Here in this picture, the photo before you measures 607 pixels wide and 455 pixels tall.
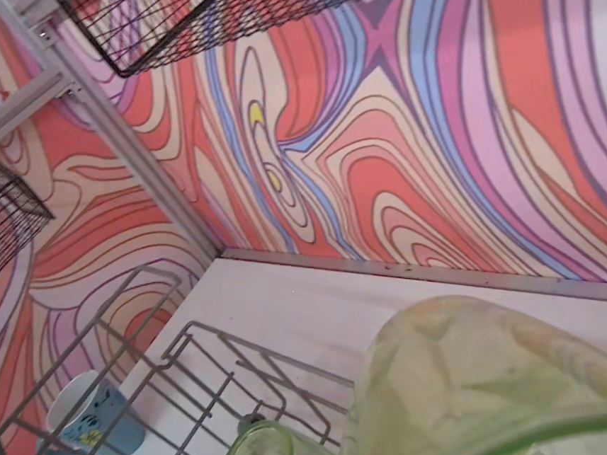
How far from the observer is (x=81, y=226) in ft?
2.608

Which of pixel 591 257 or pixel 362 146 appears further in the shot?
pixel 362 146

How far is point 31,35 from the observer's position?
0.727 metres

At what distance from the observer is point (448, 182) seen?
52.2 centimetres

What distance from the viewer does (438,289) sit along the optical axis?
57.7 cm

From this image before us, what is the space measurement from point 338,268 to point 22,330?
483 millimetres

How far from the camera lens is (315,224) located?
72.3 cm

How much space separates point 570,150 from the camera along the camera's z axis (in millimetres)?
416

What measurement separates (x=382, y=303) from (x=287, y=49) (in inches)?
12.16

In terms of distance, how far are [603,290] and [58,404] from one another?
675mm

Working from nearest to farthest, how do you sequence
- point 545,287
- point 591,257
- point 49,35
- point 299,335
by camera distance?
point 591,257
point 545,287
point 299,335
point 49,35

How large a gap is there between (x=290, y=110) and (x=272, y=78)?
4.0 cm

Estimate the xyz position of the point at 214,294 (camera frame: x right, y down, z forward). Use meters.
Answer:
(-0.150, 0.109, 0.824)

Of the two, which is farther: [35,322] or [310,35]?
[35,322]

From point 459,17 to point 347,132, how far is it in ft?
0.627

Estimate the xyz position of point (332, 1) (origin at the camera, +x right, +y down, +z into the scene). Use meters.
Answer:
(0.027, -0.191, 0.439)

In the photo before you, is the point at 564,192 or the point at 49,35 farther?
the point at 49,35

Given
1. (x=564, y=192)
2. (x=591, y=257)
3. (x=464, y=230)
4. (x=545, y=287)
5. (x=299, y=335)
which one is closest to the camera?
(x=564, y=192)

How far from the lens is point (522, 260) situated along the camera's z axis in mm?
533

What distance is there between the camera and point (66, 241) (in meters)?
0.780

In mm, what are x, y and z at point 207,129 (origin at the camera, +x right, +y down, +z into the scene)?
(-140, -133, 717)

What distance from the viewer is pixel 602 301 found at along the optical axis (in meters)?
0.449

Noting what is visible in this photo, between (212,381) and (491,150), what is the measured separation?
0.463 m
